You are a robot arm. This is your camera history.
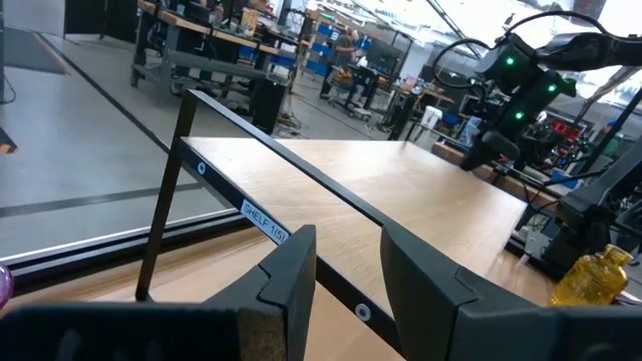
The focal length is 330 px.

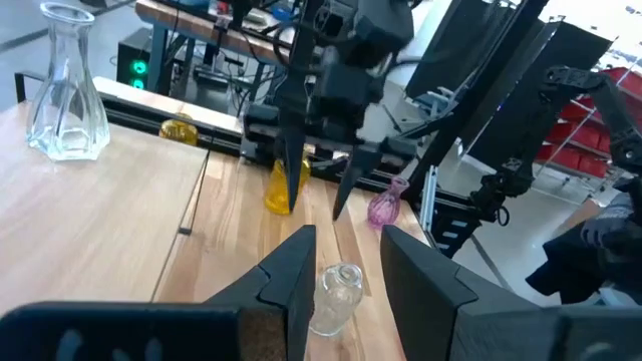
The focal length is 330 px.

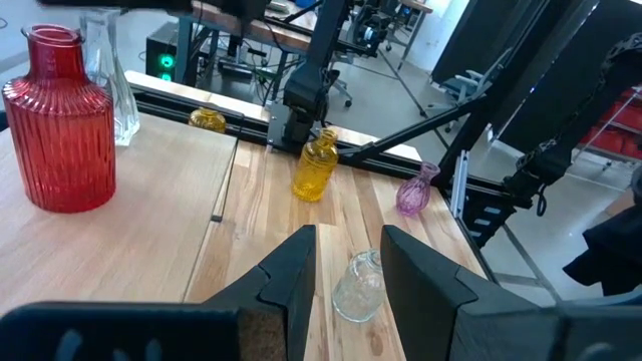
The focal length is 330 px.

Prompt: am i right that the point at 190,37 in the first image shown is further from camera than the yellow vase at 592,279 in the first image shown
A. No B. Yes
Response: B. Yes

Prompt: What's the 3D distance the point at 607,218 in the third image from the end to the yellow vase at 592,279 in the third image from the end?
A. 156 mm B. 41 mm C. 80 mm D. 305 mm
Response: A. 156 mm

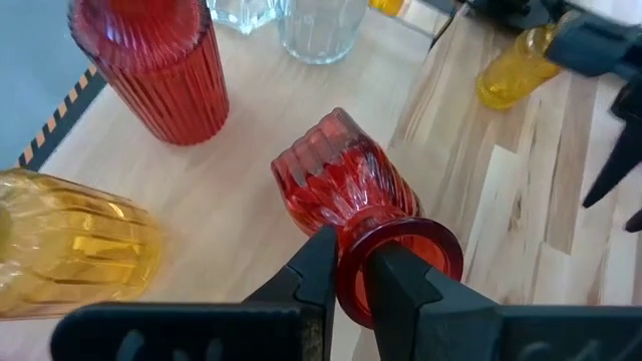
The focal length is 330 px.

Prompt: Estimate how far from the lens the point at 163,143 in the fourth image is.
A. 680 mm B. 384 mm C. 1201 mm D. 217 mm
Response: D. 217 mm

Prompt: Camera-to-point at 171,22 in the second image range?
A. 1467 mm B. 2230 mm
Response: A. 1467 mm

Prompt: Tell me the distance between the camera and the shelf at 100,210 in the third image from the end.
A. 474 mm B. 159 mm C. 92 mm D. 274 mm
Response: D. 274 mm

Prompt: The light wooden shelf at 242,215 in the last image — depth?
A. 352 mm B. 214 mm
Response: B. 214 mm

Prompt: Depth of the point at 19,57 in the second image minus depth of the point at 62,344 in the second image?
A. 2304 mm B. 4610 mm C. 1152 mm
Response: A. 2304 mm

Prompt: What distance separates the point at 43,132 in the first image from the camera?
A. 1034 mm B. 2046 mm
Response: B. 2046 mm

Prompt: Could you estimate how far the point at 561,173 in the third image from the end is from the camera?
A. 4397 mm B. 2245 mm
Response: A. 4397 mm

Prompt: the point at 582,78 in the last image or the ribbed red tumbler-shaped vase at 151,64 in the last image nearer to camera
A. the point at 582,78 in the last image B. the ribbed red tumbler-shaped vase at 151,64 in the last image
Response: B. the ribbed red tumbler-shaped vase at 151,64 in the last image

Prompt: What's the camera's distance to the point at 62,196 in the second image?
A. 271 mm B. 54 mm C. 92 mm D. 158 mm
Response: A. 271 mm

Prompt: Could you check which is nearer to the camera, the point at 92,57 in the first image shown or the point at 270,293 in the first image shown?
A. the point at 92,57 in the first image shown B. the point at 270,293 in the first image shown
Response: B. the point at 270,293 in the first image shown

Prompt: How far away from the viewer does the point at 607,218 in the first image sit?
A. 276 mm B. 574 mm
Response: B. 574 mm

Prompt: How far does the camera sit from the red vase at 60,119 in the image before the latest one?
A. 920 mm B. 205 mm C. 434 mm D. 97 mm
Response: B. 205 mm

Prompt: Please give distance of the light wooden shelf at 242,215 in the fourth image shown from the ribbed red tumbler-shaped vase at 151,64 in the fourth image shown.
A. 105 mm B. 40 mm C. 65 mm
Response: A. 105 mm

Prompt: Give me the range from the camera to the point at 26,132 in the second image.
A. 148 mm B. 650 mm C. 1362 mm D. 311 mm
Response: D. 311 mm

